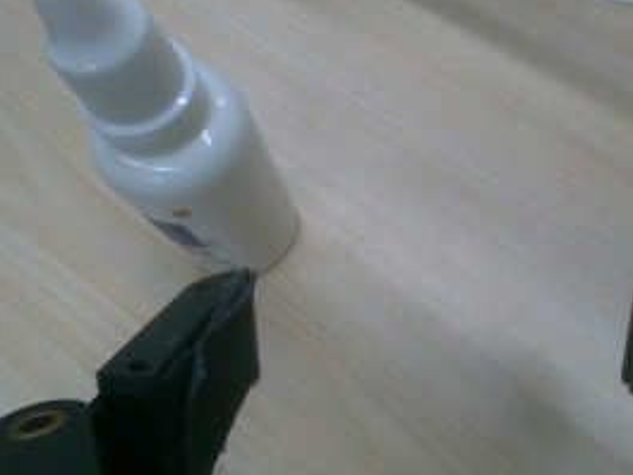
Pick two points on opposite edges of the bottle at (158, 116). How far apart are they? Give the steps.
True span ~ 2.5 cm
Edge pixels: (91, 149), (229, 82)
Span in the image = sqrt((229 - 91)**2 + (149 - 82)**2) = 153 px
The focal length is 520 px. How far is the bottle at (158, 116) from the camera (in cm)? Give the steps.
Depth = focal length * true span / span in the image = 520 * 2.5 / 153 = 8.5 cm
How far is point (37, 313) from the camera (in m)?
0.14
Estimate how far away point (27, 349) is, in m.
0.13
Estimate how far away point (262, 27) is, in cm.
16.3
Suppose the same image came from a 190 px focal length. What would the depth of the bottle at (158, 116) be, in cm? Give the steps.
Depth = focal length * true span / span in the image = 190 * 2.5 / 153 = 3.1 cm
